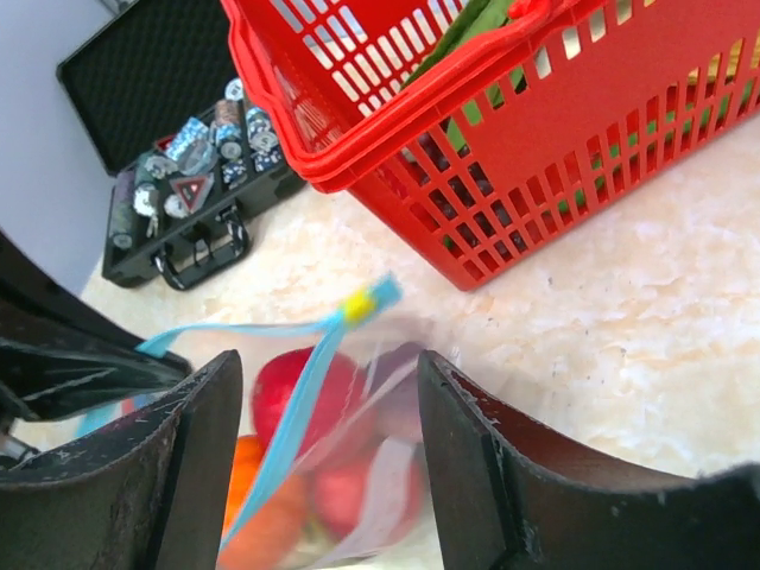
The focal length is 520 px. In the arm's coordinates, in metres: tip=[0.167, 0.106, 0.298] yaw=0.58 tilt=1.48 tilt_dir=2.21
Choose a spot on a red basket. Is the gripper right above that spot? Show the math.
Red basket: at (648, 71)
Spot straight below the gripper: (538, 519)
Offset right in the image ≈ 0.145 m
Offset up in the image ≈ 0.225 m
Image right, in the arm's axes = (cos(yaw), sin(yaw)) = (cos(0.58), sin(0.58)) = (0.836, 0.548)
Image up, in the arm's axes = (-sin(yaw), cos(yaw)) = (-0.548, 0.836)
Move = offset right * image right + offset up * image up = 0.145 * (0.836, 0.548) + 0.225 * (-0.548, 0.836) = (-0.002, 0.268) m
Goal = tip + move = (0.167, 0.106) + (-0.002, 0.268) = (0.165, 0.374) m
Length of the move = sqrt((-0.002)^2 + 0.268^2) = 0.268 m
Lined up (within 0.02 m)? 0.268 >= 0.02, so no
